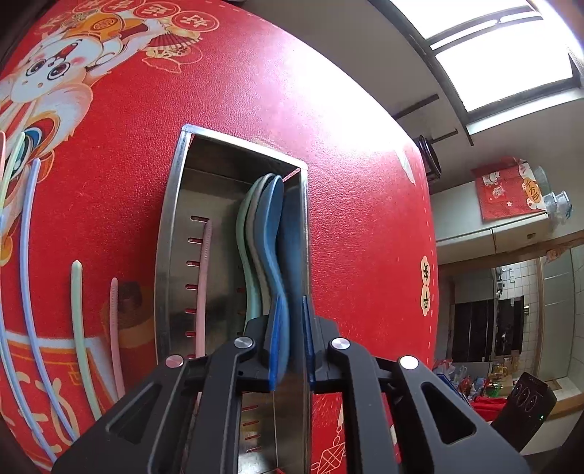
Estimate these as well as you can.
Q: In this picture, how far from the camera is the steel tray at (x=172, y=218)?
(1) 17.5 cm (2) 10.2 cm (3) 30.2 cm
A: 2
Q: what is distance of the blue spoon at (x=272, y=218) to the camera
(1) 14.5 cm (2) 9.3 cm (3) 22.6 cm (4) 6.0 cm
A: 1
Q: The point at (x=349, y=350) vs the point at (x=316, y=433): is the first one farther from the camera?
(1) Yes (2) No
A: 2
